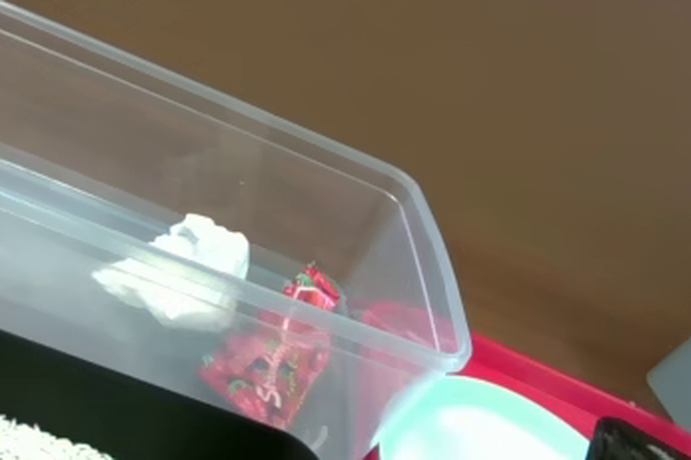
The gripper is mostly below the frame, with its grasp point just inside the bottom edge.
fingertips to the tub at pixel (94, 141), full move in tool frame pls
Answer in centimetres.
Left by 11.5 cm, then down by 6.4 cm, then forward by 32.3 cm.

